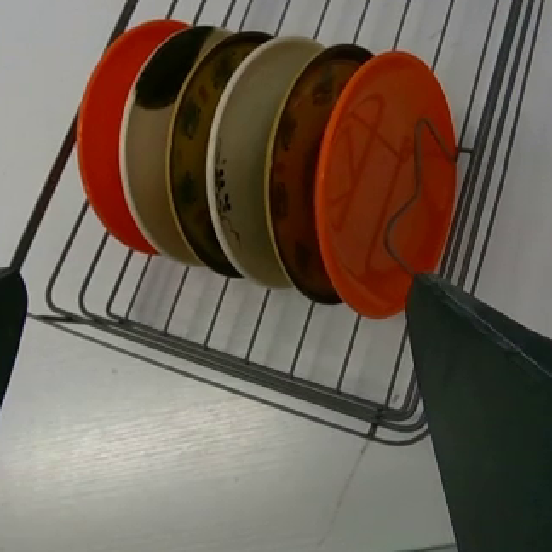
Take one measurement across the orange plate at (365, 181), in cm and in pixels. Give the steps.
True size ≈ 14.4 cm
Opposite edges: (385, 53), (385, 316)
Apparent size = 316 − 53 = 263 px
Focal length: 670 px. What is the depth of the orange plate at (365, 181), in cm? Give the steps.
Distance from the camera = focal length × true size / apparent size = 670 × 14.4 / 263 = 36.7 cm
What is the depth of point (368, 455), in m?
0.40
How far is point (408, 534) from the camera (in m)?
0.38
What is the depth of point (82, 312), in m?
0.48
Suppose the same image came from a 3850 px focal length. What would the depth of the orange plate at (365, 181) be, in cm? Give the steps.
Distance from the camera = focal length × true size / apparent size = 3850 × 14.4 / 263 = 210.8 cm
